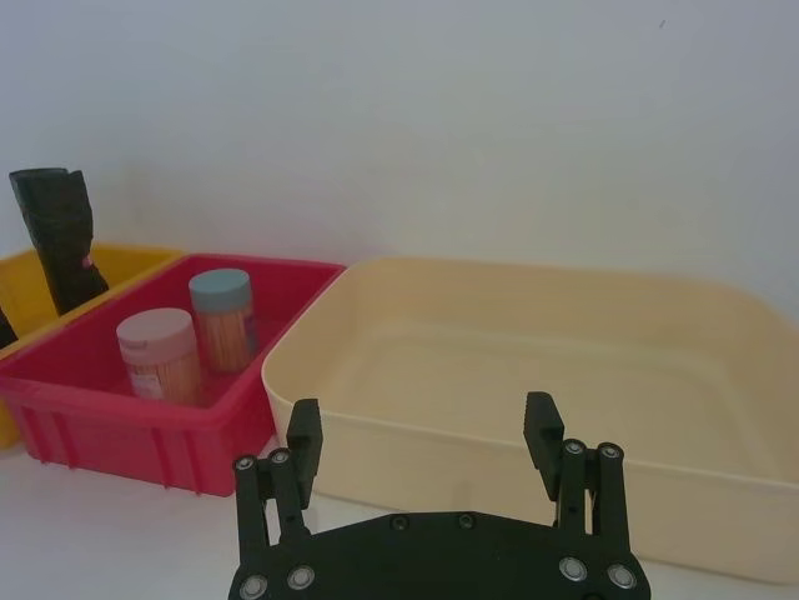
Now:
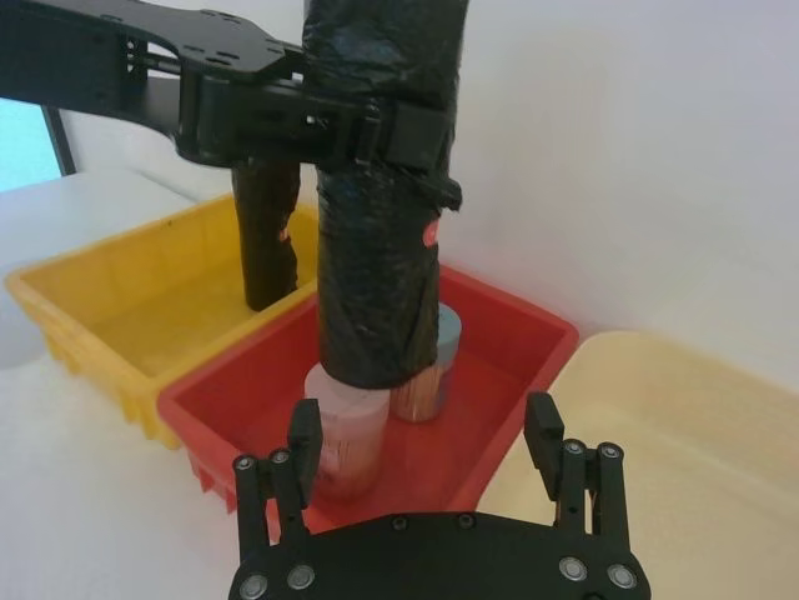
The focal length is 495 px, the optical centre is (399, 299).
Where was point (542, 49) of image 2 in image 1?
[256, 72]
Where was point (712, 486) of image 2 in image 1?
[470, 349]
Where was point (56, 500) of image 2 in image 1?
out of view
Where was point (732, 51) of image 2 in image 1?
[367, 50]
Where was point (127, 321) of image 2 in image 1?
out of view
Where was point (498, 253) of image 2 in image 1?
[277, 233]
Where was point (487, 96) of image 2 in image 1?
[230, 115]
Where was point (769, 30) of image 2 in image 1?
[380, 34]
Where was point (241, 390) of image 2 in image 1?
[67, 371]
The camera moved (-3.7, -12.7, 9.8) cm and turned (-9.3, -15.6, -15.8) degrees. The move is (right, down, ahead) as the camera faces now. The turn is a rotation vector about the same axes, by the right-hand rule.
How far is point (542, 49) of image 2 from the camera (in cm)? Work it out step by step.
In image 1: (256, 72)
Lens distortion: small
With the camera's turn undone = (256, 72) rotated by (9.3, 15.6, 15.8) degrees = (469, -41)
Disparity in y = -41 - 49 = -90 px
Pixels from centre = -41 - 299 = -340 px
Depth = (focal length × move down - pixels from centre × move ahead) / disparity = (495 × (-12.7) - (-340) × 9.8) / (-90) = (-6286.5 - (-3332)) / (-90) = -2954.5 / (-90) = 32.8 cm
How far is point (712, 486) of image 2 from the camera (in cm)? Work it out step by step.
In image 1: (470, 349)
Lens distortion: small
With the camera's turn undone = (470, 349) rotated by (9.3, 15.6, 15.8) degrees = (608, 308)
Disparity in y = 308 - 486 = -178 px
Pixels from centre = 308 - 299 = 9 px
Depth = (focal length × move down - pixels from centre × move ahead) / disparity = (495 × (-12.7) - 9 × 9.8) / (-178) = (-6286.5 - 88.2) / (-178) = -6374.7 / (-178) = 35.8 cm
